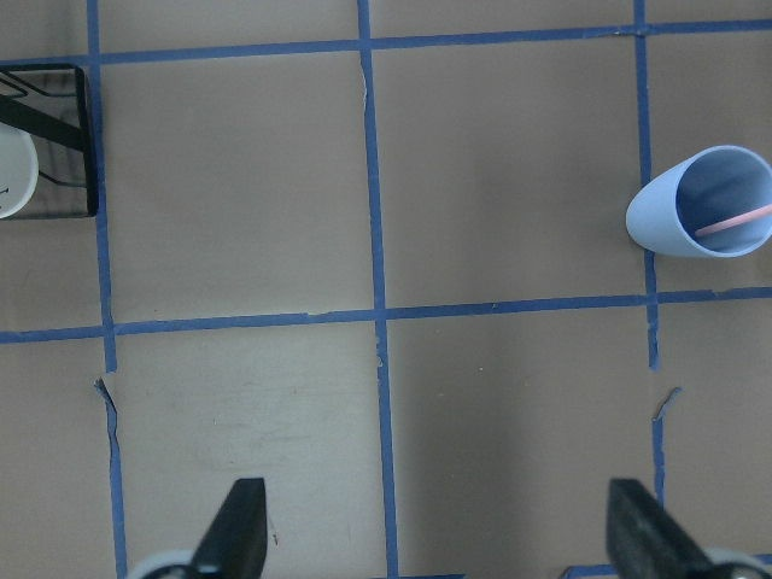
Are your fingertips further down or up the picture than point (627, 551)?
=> Up.
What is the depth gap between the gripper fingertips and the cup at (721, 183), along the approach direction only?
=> 29.2 centimeters.
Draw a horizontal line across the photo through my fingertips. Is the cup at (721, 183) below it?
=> No.
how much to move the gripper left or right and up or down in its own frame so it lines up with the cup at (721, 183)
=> Right: 24.5 centimeters; up: 11.0 centimeters.
